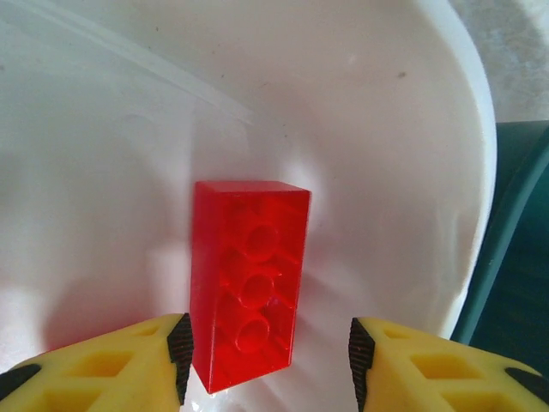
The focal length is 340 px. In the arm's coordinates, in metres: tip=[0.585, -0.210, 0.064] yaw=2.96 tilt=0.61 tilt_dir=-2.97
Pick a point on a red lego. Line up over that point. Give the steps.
Red lego: at (249, 223)
Spot straight below the gripper: (252, 314)
Error right in the picture ≈ -0.001 m
Error up in the picture ≈ 0.029 m
Picture right, in the arm's axes = (cos(yaw), sin(yaw)) = (cos(2.96), sin(2.96)) = (-0.984, 0.181)
Picture up, in the arm's axes = (-sin(yaw), cos(yaw)) = (-0.181, -0.984)
Move = error right · picture right + error up · picture up = -0.001 · (-0.984, 0.181) + 0.029 · (-0.181, -0.984) = (-0.004, -0.029) m
Goal = tip + move = (0.585, -0.210) + (-0.004, -0.029) = (0.581, -0.239) m
Distance to move = √((-0.004)² + (-0.029)²) = 0.029 m
Already lined up (within 0.02 m)? 0.029 ≥ 0.02, so no
